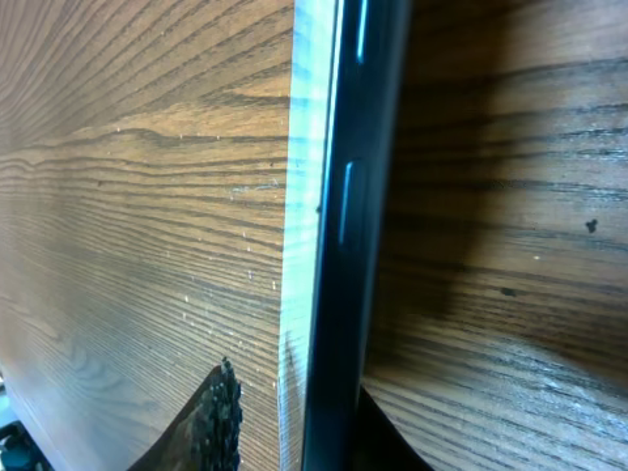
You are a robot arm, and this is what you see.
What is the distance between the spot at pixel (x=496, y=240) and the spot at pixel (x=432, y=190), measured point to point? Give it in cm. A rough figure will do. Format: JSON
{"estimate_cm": 2}
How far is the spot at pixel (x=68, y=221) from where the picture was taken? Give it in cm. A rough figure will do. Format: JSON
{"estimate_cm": 28}
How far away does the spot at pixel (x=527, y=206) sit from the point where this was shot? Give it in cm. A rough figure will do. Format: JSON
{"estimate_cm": 9}
